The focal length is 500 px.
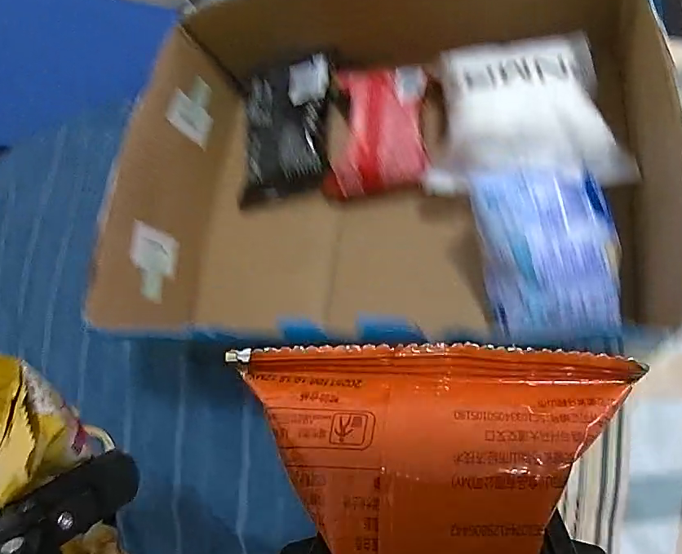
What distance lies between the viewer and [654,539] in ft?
0.711

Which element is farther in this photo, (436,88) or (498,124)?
(436,88)

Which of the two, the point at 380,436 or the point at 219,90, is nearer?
the point at 380,436

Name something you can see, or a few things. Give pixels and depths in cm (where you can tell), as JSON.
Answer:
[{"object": "blue striped cloth", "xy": [184, 438], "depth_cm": 35.8}, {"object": "cardboard box", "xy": [153, 210], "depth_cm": 34.1}, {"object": "yellow snack bag", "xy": [11, 420]}, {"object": "orange snack bag", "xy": [436, 472], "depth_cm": 7.5}]

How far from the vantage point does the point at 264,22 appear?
34.8cm

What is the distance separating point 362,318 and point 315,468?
0.245m

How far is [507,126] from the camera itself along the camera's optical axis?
0.883 ft

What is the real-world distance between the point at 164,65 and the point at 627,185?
33.2cm

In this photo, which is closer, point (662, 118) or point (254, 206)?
point (662, 118)

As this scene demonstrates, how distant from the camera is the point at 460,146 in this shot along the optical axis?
0.943 feet

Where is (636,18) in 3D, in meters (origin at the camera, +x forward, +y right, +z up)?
(0.236, 0.163, 0.167)

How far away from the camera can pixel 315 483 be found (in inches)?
3.15

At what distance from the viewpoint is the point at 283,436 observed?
0.270 feet

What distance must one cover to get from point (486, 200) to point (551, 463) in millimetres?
198

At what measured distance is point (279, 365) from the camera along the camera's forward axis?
0.281ft

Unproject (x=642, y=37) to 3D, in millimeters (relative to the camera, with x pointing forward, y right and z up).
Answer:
(230, 161, 149)

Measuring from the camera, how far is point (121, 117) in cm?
49.4
